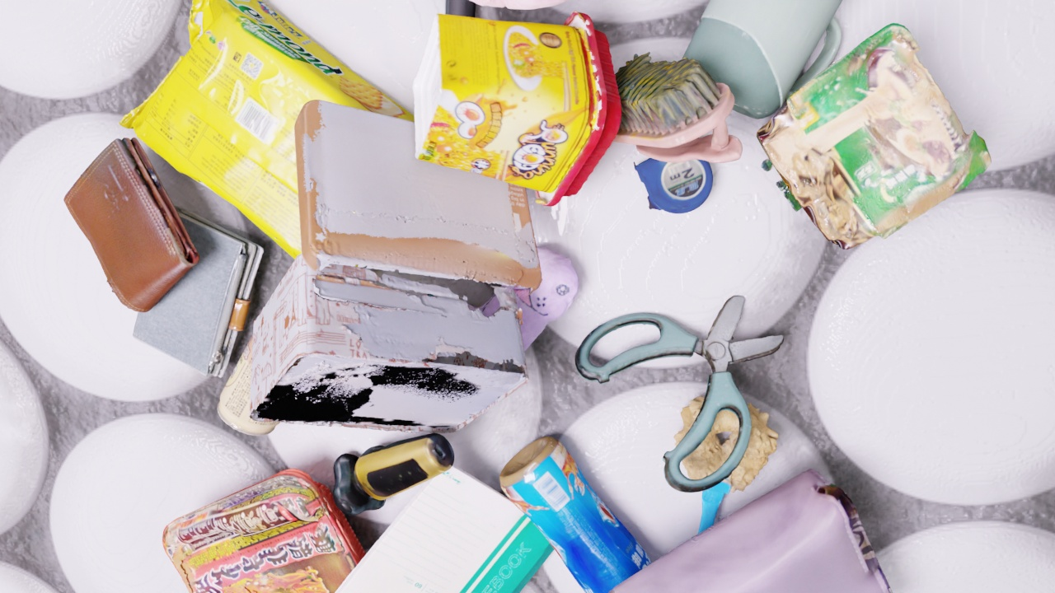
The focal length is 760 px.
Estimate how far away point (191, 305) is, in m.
0.660
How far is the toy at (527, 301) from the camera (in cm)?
64.0
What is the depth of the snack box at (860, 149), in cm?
54.7
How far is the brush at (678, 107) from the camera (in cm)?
53.8
